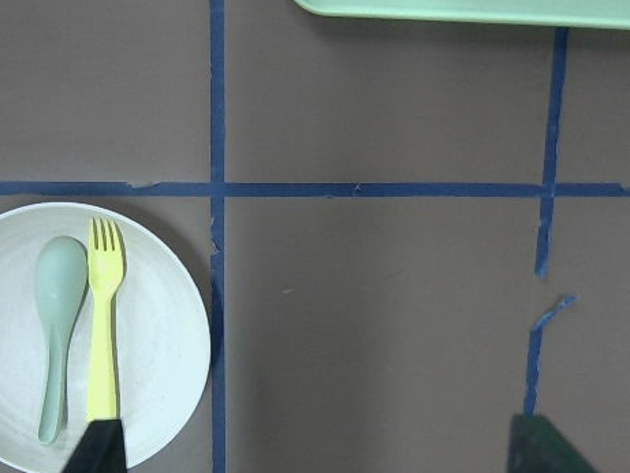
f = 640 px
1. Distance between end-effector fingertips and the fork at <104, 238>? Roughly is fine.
12 inches
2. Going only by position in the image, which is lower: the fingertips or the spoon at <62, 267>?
the fingertips
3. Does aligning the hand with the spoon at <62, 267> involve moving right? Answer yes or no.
no
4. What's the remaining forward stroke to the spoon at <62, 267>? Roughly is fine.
11 inches
